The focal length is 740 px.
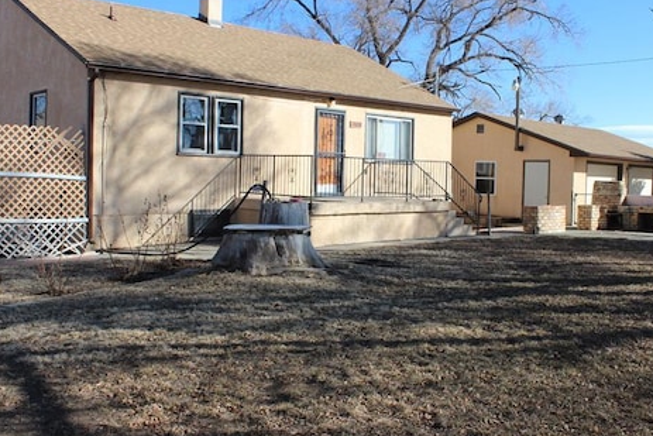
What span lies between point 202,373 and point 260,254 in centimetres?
418

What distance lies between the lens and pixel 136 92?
1356 centimetres

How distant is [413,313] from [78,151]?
26.5ft

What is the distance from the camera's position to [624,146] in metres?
29.2

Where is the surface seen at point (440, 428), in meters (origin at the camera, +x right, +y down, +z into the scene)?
(0.65, 1.20, 4.21)

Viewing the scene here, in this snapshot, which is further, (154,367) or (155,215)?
(155,215)

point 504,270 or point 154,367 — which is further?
point 504,270

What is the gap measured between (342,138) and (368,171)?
3.49ft

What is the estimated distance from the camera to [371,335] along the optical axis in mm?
6238

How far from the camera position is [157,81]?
13.8 metres

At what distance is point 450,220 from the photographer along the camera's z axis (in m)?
17.0

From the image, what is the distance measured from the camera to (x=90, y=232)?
43.3 feet

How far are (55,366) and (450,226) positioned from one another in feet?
41.5

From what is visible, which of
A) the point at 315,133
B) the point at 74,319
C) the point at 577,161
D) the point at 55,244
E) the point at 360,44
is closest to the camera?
the point at 74,319

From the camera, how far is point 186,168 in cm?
1436

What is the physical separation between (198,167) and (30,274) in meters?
5.03

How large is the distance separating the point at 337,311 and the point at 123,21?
36.3 feet

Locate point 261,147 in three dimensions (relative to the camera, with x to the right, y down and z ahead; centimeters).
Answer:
(-135, -147, 1548)

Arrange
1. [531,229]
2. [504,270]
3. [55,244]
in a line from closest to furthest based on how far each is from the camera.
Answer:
[504,270]
[55,244]
[531,229]

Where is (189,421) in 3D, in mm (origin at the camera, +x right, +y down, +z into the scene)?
(-779, 1159, 4260)

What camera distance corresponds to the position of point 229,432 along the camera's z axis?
4102 mm

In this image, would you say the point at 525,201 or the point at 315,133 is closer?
the point at 315,133

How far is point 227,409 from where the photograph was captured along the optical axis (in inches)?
175
